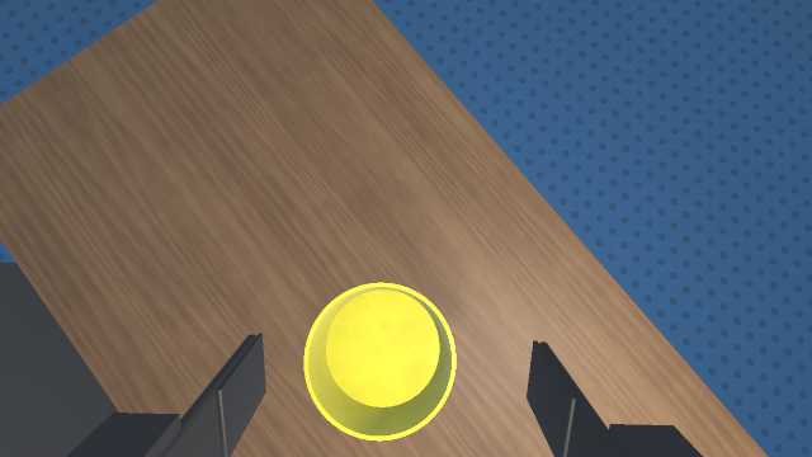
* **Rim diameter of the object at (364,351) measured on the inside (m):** 0.145m
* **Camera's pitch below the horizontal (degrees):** 82 degrees
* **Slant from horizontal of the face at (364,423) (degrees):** 86 degrees
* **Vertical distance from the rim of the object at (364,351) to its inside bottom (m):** 0.065m
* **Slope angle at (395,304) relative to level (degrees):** 0 degrees
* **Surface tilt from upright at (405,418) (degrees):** 4 degrees
